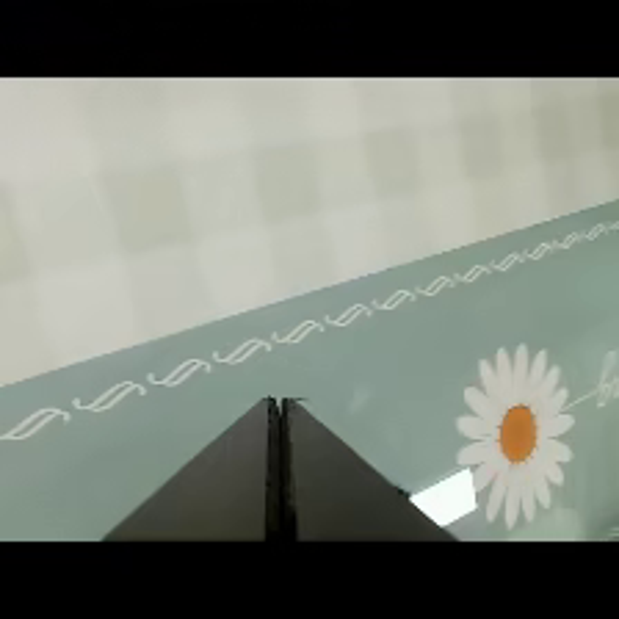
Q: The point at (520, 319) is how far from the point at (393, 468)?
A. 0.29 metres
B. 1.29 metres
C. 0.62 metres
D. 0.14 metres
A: D. 0.14 metres
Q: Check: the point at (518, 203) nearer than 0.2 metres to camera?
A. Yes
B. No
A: B. No
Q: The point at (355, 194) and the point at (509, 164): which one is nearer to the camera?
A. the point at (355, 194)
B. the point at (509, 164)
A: A. the point at (355, 194)
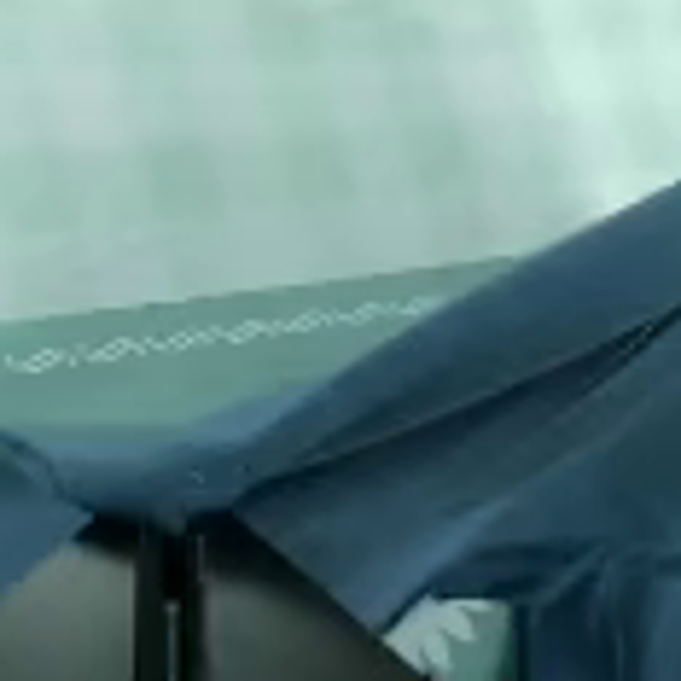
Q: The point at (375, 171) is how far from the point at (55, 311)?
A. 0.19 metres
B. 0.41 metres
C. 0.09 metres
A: A. 0.19 metres
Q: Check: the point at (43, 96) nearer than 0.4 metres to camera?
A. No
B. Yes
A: A. No
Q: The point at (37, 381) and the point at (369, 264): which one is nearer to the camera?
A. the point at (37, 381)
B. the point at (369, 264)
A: A. the point at (37, 381)
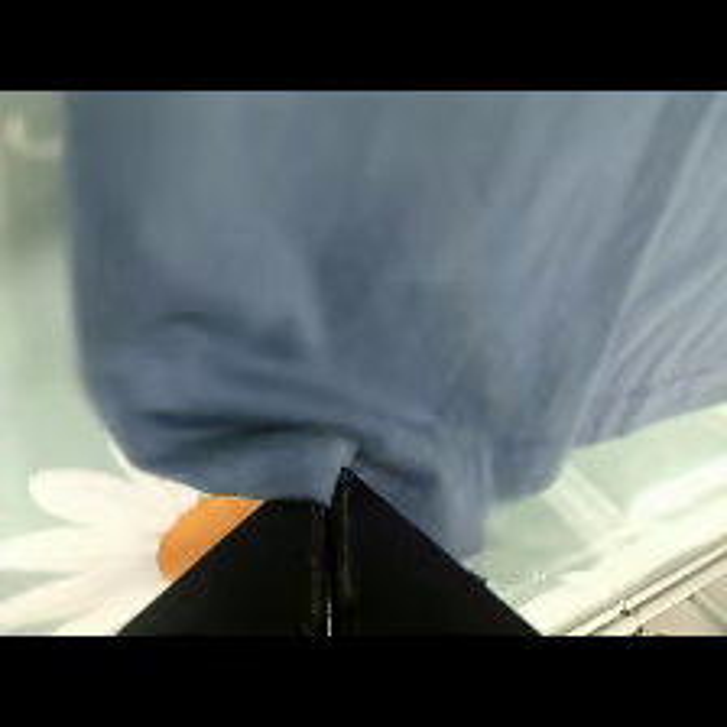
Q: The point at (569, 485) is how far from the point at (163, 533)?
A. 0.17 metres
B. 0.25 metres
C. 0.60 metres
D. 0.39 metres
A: A. 0.17 metres
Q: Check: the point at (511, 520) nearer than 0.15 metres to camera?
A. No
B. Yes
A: A. No
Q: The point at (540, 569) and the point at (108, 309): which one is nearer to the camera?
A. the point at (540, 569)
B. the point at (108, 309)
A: B. the point at (108, 309)
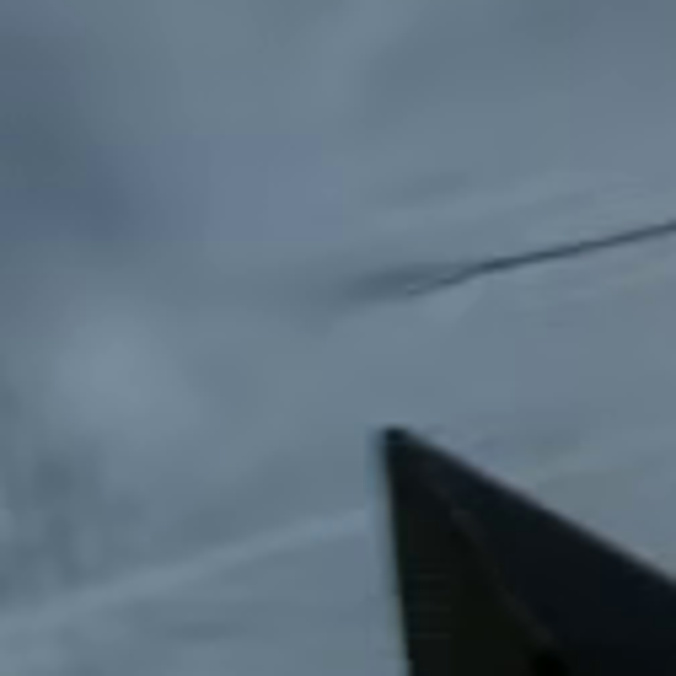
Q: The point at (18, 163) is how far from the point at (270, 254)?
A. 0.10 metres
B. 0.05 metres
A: B. 0.05 metres
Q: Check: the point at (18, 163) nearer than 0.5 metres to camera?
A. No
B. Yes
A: B. Yes
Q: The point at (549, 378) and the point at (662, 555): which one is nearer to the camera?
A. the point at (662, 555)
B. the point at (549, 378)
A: B. the point at (549, 378)
